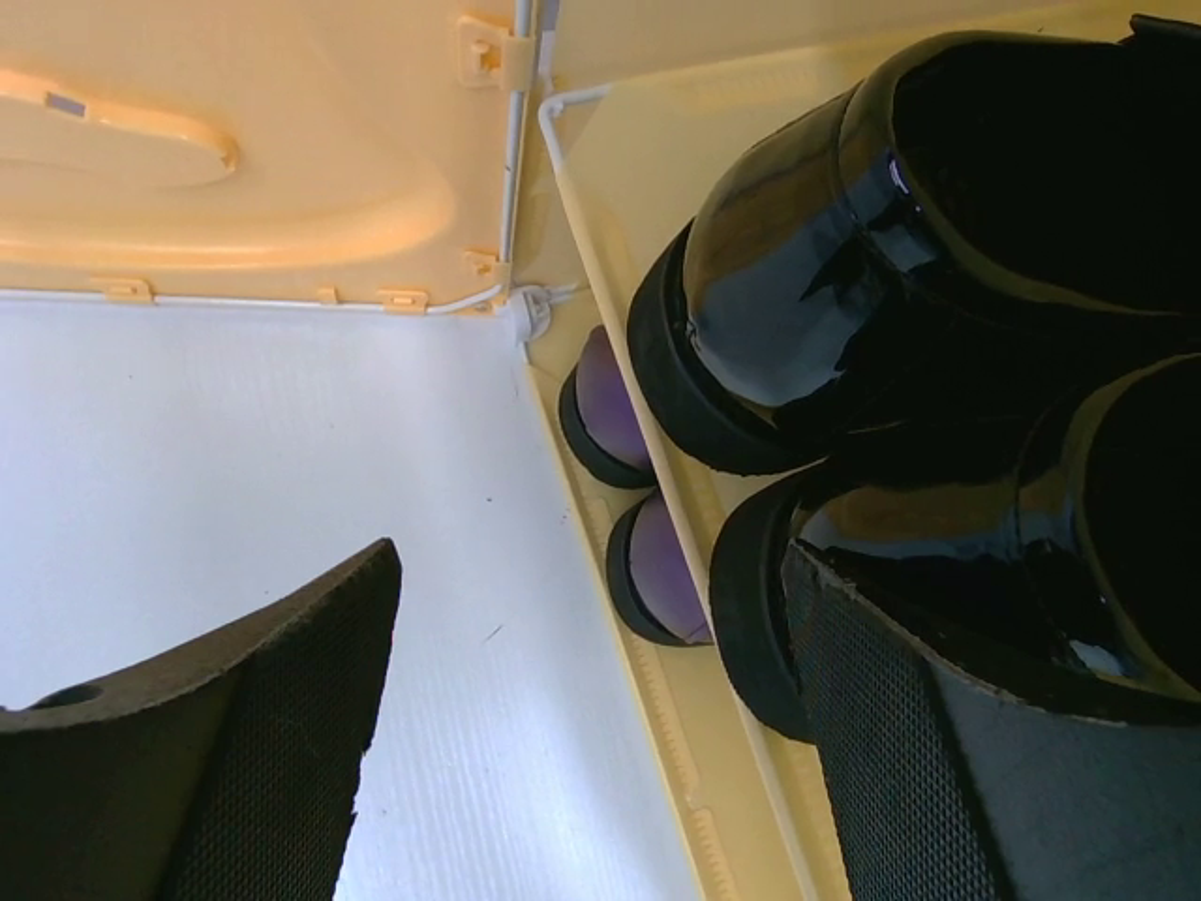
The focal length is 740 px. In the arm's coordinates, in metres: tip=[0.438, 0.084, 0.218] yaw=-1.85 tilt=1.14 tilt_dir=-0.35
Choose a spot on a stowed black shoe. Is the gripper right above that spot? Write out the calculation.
Stowed black shoe: pixel (957, 235)
Going straight down, the gripper lands at: (532, 615)
Offset right in the picture ≈ 0.053 m
Offset up in the picture ≈ 0.044 m
Picture right, in the arm's axes = (cos(yaw), sin(yaw)) = (cos(-1.85), sin(-1.85)) = (-0.276, -0.961)
Picture up, in the arm's axes = (-sin(yaw), cos(yaw)) = (0.961, -0.276)
Move = offset right × picture right + offset up × picture up = 0.053 × (-0.276, -0.961) + 0.044 × (0.961, -0.276) = (0.028, -0.063) m
New position = tip + move = (0.438, 0.084) + (0.028, -0.063) = (0.466, 0.021) m
Length of the move = √(0.028² + (-0.063)²) = 0.069 m
Lined up (within 0.02 m)? 0.069 ≥ 0.02, so no
